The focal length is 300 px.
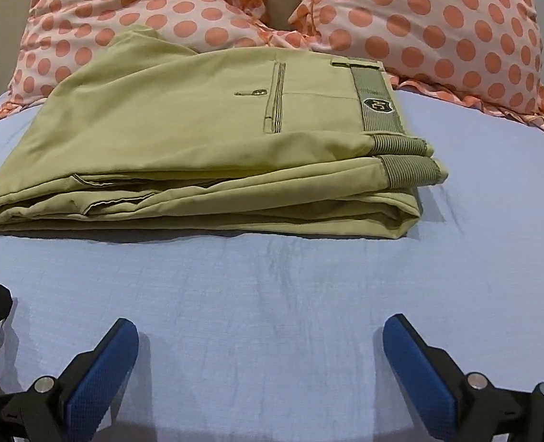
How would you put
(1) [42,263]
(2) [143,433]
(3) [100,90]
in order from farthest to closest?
(3) [100,90]
(1) [42,263]
(2) [143,433]

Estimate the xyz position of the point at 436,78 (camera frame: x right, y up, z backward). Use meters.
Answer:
(0.201, 0.177, -0.291)

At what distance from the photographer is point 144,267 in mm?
132

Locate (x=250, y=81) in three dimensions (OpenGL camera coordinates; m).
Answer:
(-0.017, 0.119, -0.231)

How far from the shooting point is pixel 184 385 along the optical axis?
9.7cm

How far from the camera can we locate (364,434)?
0.084m

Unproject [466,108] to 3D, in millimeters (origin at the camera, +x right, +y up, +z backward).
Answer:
(242, 143, -289)

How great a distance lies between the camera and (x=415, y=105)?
0.267 metres

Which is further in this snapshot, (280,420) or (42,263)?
(42,263)

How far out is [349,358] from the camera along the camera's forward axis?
0.347 feet

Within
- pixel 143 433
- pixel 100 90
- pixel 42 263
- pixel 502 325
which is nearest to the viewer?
pixel 143 433

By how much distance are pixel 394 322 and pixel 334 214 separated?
6.4cm

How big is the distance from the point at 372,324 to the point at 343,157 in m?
0.081

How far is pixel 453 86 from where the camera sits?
11.62 inches

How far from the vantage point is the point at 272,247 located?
14.2cm

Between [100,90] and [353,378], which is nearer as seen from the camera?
[353,378]

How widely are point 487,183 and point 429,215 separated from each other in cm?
8.5

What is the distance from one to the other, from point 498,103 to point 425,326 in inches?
14.31

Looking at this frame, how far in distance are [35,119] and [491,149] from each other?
0.424m

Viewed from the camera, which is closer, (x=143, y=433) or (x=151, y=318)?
(x=143, y=433)

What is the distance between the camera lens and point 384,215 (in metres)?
0.148

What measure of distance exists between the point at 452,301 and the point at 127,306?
0.506ft

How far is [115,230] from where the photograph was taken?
0.147 meters
